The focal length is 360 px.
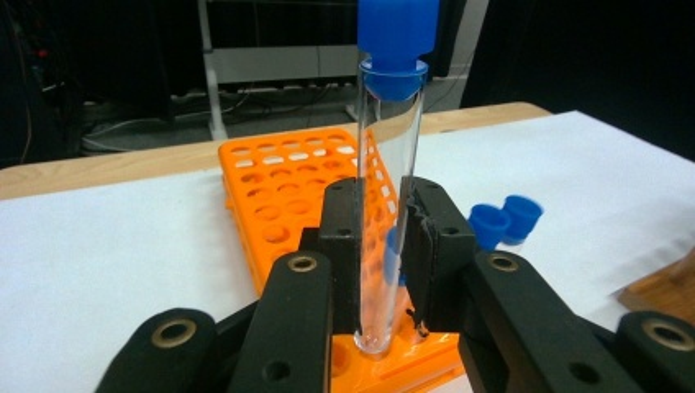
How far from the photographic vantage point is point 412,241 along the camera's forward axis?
0.286 ft

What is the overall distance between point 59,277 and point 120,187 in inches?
4.20

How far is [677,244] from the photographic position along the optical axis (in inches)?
13.16

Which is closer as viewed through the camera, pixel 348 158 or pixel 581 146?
pixel 348 158

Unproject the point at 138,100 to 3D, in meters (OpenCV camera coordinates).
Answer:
(-0.909, -0.420, 1.536)

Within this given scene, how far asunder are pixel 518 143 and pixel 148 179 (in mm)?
450

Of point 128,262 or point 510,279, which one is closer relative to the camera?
point 510,279

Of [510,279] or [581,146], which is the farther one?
[581,146]

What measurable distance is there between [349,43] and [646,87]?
158.5 cm

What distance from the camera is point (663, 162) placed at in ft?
1.553

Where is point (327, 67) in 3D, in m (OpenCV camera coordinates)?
(-0.104, -0.645, 1.771)

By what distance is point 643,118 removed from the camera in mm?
909

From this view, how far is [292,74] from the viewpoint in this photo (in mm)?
1719

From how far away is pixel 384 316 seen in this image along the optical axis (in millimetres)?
97

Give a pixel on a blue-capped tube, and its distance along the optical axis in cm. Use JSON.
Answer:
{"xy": [390, 189], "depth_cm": 7.4}

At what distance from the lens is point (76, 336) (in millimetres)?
209

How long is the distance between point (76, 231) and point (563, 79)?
4.269ft

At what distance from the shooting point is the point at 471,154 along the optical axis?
443 mm
